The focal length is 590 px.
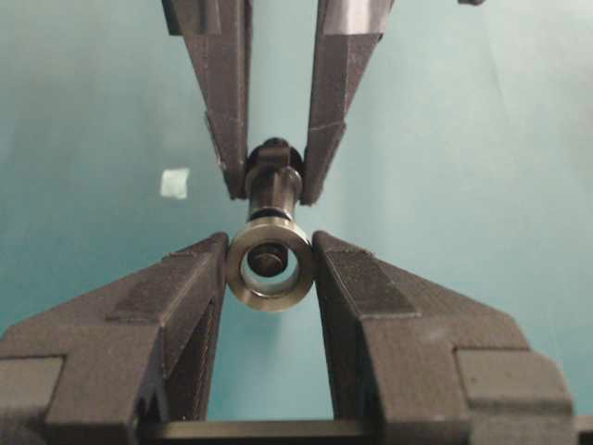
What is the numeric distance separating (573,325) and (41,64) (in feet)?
0.94

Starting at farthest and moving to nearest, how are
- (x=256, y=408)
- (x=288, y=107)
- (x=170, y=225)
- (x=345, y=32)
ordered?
(x=288, y=107) → (x=170, y=225) → (x=256, y=408) → (x=345, y=32)

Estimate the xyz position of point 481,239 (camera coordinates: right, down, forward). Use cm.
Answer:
(9.7, 1.0, 29.1)

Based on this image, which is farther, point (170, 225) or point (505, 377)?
point (170, 225)

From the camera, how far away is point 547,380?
74mm

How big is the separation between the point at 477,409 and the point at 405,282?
1.73 inches

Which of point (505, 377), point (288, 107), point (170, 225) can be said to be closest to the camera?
point (505, 377)

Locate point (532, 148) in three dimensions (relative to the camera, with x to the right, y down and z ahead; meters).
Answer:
(0.137, -0.039, 0.327)

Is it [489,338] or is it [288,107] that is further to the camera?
[288,107]

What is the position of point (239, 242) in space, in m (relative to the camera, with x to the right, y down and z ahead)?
(-0.012, 0.006, 0.152)

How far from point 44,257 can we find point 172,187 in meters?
0.06

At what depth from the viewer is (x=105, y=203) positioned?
0.861ft

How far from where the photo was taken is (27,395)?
0.07 m

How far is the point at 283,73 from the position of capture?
1.049 feet

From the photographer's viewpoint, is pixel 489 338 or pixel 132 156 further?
pixel 132 156

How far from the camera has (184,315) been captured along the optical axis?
11.2 centimetres

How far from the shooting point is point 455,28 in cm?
36.6

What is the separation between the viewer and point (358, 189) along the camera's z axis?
292 mm

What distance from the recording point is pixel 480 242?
29.0cm

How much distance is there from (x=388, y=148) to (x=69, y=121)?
16.0 centimetres

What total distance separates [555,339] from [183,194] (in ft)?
0.60

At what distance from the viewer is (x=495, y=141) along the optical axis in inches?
12.79

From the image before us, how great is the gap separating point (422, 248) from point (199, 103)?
0.434ft
